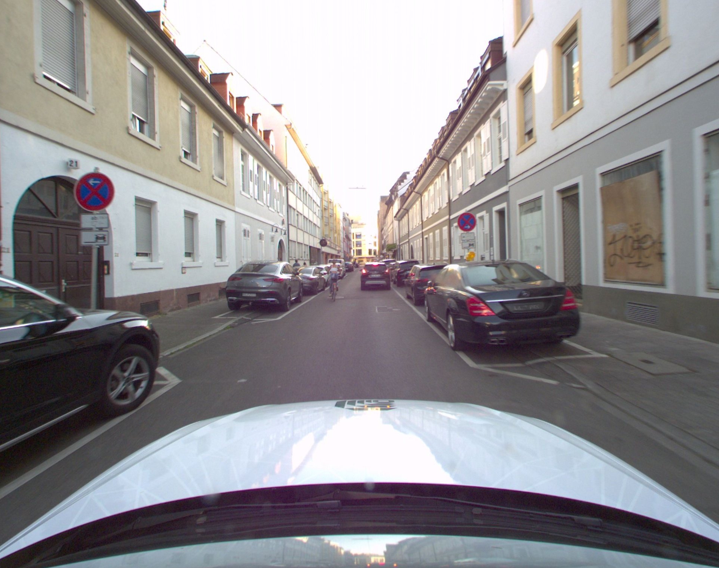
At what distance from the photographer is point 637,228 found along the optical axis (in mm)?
7061

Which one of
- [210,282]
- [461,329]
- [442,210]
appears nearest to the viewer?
[461,329]

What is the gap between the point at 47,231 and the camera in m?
7.27

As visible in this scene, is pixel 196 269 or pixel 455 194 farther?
pixel 455 194

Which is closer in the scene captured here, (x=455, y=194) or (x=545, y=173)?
(x=545, y=173)

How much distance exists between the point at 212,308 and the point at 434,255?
64.3 feet

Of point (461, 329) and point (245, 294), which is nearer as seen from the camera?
point (461, 329)

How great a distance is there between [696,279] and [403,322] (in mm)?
5761

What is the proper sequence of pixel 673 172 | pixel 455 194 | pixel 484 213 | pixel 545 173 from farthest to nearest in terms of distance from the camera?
pixel 455 194
pixel 484 213
pixel 545 173
pixel 673 172

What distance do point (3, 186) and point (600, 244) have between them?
11755 millimetres

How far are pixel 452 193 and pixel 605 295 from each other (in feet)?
48.3

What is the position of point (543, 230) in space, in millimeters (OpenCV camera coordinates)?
(5491, -1589, 10797)

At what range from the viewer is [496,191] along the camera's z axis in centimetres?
1442

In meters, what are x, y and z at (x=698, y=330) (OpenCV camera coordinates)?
(5.46, 0.73, 5.94)

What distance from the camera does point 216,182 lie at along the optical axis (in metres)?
15.0

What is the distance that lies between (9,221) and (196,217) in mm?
7216

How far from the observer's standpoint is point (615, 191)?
7548 mm

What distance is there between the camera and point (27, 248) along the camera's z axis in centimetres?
688

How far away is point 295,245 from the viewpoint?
31936 millimetres

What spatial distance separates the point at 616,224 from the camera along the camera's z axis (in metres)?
7.68

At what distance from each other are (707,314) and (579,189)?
421 cm

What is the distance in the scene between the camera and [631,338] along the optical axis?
20.4 feet

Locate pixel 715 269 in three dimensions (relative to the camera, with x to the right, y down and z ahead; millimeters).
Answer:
(5523, -229, 5647)
